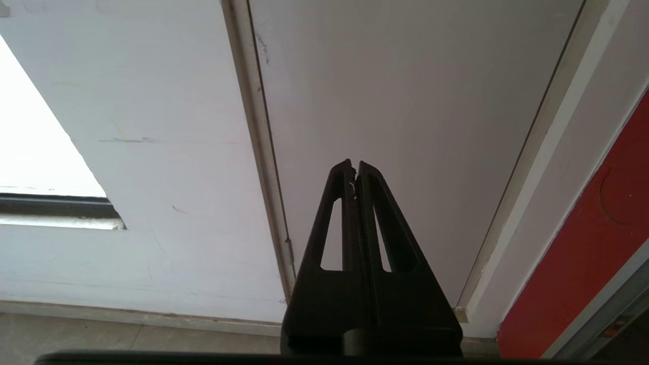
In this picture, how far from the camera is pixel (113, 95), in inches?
About 24.5 inches.
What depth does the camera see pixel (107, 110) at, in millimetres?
Maybe 645 millimetres.
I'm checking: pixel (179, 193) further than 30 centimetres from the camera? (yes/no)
yes
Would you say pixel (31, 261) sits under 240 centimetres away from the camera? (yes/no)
yes
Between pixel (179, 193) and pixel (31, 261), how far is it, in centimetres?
Roughly 71.8 centimetres in a straight line.
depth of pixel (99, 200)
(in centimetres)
Somewhere near 94.2 centimetres.
